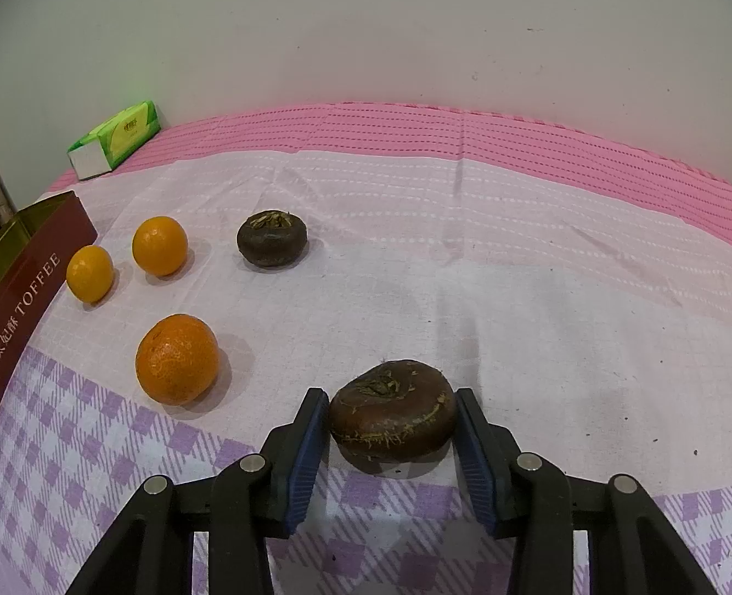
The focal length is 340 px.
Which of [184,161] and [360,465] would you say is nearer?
[360,465]

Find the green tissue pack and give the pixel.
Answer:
(116, 140)

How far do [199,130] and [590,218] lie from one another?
459 millimetres

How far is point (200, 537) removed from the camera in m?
0.090

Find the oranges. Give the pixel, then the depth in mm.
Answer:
(176, 358), 110 mm

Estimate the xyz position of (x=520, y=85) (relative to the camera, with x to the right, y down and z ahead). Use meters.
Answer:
(0.171, -0.247, 0.304)

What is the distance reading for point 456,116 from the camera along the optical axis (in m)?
0.326

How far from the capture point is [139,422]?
0.120m

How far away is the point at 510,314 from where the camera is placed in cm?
14.7

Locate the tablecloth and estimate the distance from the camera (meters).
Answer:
(500,280), 0.161 meters

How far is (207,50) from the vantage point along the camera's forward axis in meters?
0.331

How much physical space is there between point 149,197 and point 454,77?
0.345m

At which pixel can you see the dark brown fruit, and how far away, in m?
(394,410), 0.094 m

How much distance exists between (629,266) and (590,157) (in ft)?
0.569

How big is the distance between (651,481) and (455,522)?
8.7 cm

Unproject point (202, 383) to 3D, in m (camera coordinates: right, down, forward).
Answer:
(-0.064, 0.033, 0.117)

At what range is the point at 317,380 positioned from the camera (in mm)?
133

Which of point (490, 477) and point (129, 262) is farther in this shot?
point (129, 262)

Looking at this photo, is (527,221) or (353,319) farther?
(527,221)

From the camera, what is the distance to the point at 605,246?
178mm

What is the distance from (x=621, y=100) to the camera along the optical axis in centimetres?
26.6
